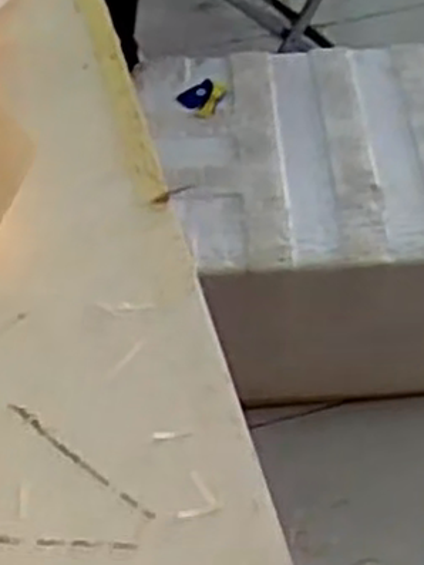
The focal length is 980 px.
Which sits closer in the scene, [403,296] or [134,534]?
[134,534]

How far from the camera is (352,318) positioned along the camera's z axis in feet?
4.063

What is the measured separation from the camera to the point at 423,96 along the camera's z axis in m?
1.370

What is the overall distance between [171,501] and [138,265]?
0.157m

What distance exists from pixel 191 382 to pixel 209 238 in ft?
2.242

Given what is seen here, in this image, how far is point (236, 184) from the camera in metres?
1.250

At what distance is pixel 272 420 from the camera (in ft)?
4.370

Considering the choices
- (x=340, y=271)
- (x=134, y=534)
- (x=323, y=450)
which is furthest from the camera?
(x=323, y=450)

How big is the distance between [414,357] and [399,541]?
0.245 metres

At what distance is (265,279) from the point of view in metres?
1.178

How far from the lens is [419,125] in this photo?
1.333 meters

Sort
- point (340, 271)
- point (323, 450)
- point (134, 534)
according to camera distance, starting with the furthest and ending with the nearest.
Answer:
1. point (323, 450)
2. point (340, 271)
3. point (134, 534)

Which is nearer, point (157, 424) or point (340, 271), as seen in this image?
point (157, 424)

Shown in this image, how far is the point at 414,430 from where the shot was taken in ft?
4.342

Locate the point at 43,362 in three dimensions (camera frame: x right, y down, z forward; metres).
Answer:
(-0.090, 0.043, 0.532)

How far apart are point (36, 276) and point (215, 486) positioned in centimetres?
16.7

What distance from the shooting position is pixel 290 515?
4.101 feet

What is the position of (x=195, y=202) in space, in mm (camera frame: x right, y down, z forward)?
(-19, -98, 1214)

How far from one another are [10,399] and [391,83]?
1.002m

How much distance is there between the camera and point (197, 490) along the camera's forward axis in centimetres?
47.1

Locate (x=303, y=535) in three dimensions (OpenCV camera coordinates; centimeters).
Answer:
(11.7, 32.3, 123.5)

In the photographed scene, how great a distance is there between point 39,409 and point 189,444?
0.082 m

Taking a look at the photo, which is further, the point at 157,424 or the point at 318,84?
the point at 318,84
